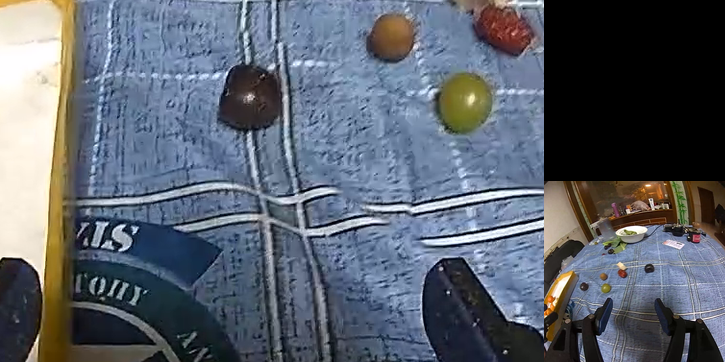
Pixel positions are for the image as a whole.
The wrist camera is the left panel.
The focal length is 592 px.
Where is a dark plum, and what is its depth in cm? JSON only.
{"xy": [251, 95], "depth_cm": 23.5}
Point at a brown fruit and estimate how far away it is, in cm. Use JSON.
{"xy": [390, 37], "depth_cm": 26.2}
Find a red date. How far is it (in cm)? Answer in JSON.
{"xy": [503, 28], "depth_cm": 26.8}
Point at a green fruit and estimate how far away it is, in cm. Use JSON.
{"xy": [462, 103], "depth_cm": 23.4}
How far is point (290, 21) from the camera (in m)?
0.30
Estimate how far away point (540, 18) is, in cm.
29.5
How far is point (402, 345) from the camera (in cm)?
17.2
